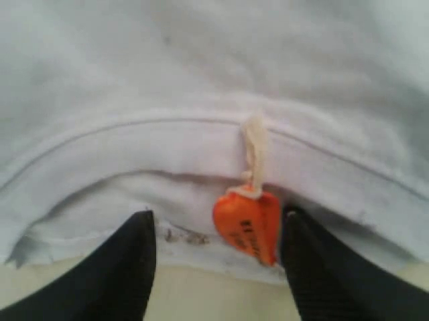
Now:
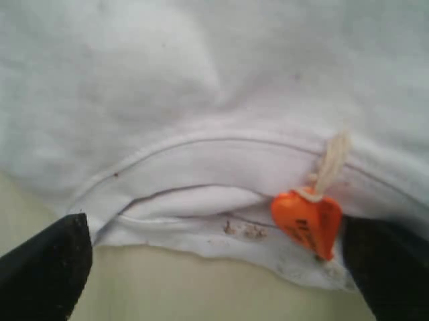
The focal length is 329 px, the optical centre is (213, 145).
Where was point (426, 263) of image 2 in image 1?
on the gripper
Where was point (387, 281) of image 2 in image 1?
on the gripper
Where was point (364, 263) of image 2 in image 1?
on the gripper
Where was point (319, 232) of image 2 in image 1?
moved
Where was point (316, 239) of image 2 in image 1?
moved
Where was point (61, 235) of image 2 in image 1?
on the gripper
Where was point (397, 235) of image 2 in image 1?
on the gripper
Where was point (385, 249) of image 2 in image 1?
on the gripper
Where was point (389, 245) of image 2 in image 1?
on the gripper
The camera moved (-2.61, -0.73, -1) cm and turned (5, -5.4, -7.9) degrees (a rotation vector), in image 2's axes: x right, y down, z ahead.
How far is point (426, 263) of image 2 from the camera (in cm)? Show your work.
In image 1: it moves with the camera, so can't triangulate
Depth by eye ≈ 7.9 cm
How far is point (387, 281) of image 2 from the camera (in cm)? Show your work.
In image 1: it moves with the camera, so can't triangulate
Depth by eye ≈ 9.4 cm
